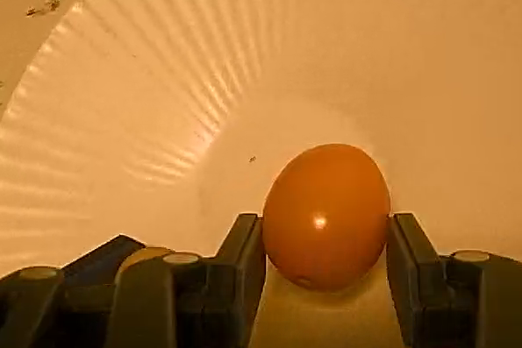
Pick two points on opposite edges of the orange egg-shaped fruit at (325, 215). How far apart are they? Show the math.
Real span ≈ 3.6 cm
Endpoints: (314, 291), (336, 144)
Apparent span = √((336 − 314)² + (291 − 144)²) = 149 px
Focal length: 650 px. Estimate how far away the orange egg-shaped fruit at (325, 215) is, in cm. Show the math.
Depth = focal length × real span / apparent span = 650 × 3.6 / 149 = 15.7 cm
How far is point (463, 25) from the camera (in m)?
0.18
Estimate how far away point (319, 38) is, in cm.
21.7
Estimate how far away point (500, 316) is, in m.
0.08
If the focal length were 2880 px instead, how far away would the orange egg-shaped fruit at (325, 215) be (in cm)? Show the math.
Depth = focal length × real span / apparent span = 2880 × 3.6 / 149 = 69.6 cm
